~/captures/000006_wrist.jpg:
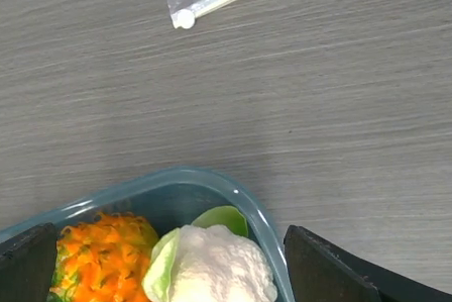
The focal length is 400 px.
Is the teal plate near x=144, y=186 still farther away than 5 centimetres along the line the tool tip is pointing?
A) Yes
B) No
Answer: A) Yes
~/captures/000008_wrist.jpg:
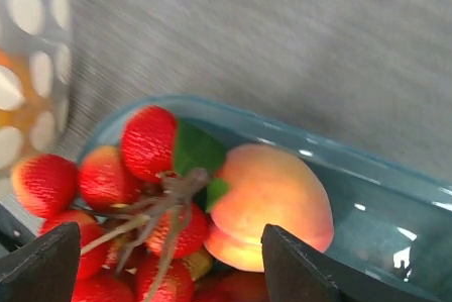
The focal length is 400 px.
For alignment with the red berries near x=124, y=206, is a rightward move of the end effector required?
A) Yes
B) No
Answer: B) No
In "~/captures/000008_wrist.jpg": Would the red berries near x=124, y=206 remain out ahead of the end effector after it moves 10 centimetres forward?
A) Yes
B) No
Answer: B) No
